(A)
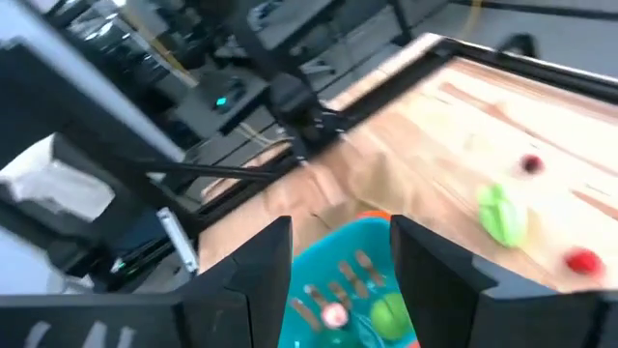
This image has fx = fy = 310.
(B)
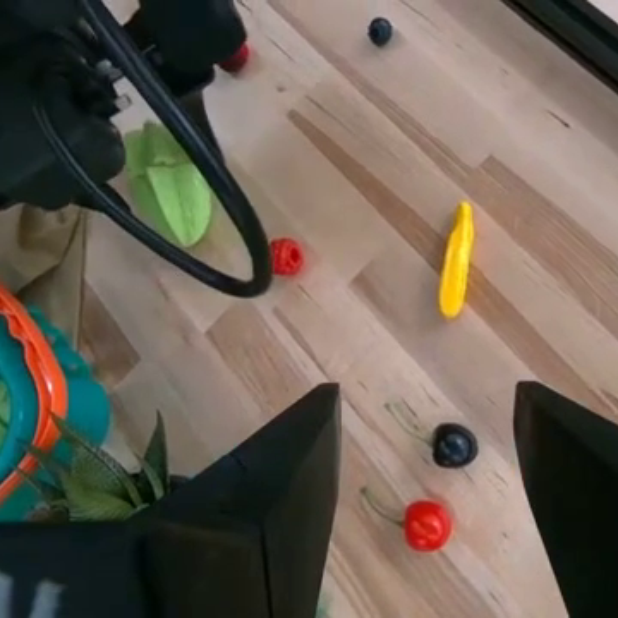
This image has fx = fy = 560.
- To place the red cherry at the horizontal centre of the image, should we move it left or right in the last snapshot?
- Left.
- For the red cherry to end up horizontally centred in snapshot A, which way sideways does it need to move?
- Left.
